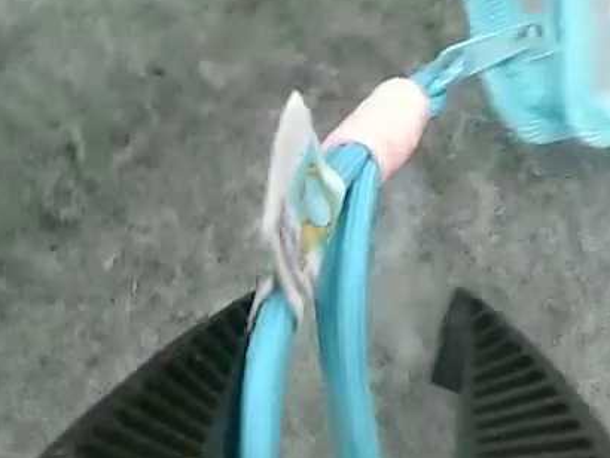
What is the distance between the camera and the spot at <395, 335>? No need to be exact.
Estimated at 23 centimetres.
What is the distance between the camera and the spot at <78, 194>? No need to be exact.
Estimated at 21 centimetres.
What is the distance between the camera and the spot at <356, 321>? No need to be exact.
Estimated at 12 centimetres.
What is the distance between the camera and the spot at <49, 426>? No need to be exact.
Estimated at 20 centimetres.
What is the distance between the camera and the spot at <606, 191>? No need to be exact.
Estimated at 25 centimetres.
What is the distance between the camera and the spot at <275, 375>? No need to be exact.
Estimated at 11 centimetres.
